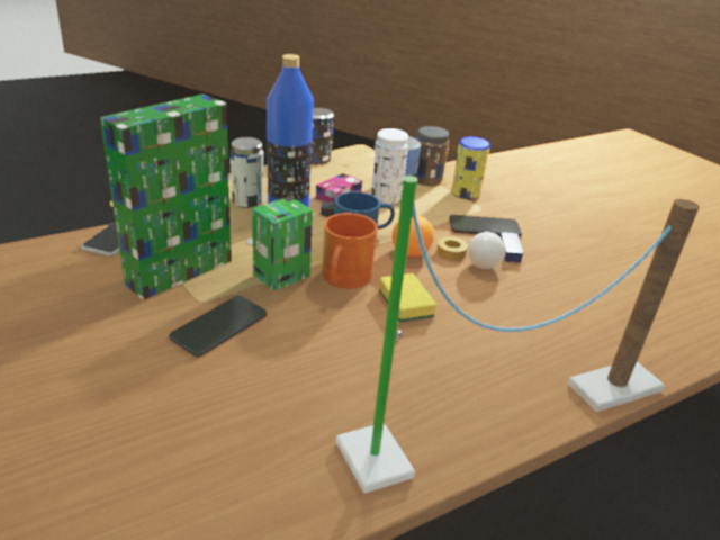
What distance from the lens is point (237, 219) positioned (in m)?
1.267

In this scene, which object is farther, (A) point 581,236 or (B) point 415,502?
(A) point 581,236

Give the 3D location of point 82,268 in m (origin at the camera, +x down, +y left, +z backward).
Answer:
(-0.003, 0.480, -1.080)

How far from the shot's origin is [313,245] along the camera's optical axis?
3.947 ft

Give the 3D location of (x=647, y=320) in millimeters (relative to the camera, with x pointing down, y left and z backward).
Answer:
(65, -372, -846)

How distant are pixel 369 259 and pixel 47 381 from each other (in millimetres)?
527

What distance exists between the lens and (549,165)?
5.346ft

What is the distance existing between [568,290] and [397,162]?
16.84 inches

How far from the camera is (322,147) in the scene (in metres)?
1.501

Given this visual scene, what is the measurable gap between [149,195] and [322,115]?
0.626 meters

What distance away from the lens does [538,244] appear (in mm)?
1275

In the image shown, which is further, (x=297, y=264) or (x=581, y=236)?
(x=581, y=236)

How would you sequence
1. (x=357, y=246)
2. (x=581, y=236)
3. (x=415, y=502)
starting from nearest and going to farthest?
(x=415, y=502), (x=357, y=246), (x=581, y=236)

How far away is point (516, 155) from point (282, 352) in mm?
995

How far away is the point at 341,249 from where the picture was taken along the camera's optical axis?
1.036 metres

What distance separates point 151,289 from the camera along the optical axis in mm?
1017

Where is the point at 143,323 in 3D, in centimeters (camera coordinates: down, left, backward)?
(8.2, 33.4, -96.6)

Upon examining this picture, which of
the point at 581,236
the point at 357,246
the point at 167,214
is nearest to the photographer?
the point at 167,214

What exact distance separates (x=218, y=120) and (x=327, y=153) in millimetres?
556

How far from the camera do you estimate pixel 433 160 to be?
1.434 metres

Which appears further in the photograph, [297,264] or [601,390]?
[297,264]

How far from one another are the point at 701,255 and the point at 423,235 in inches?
22.49

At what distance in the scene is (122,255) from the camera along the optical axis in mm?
1009
